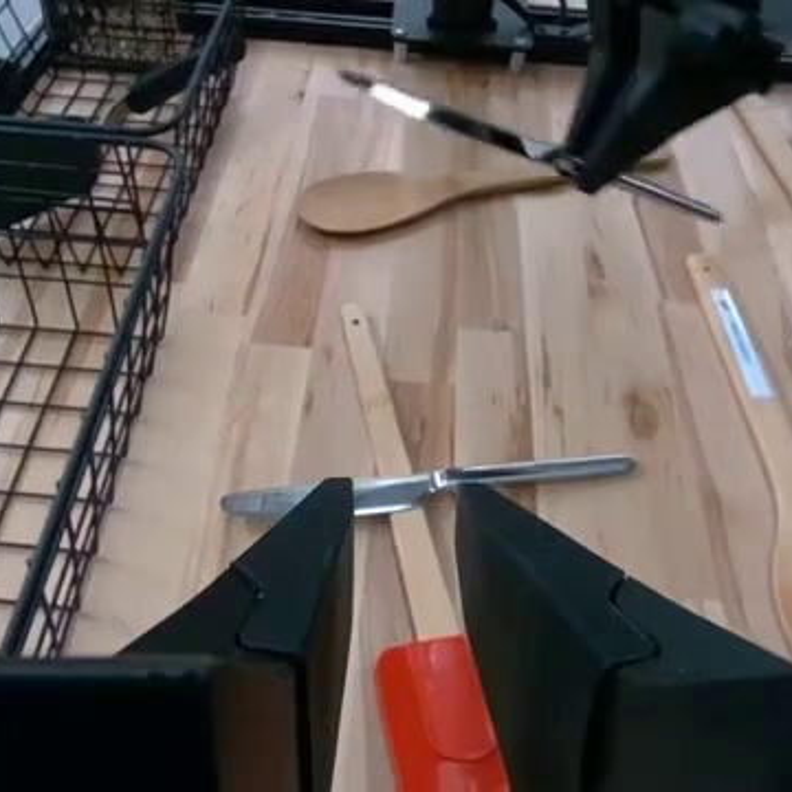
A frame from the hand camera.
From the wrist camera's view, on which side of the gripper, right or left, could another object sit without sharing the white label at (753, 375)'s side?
left
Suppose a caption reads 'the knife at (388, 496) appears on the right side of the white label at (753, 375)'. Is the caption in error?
yes
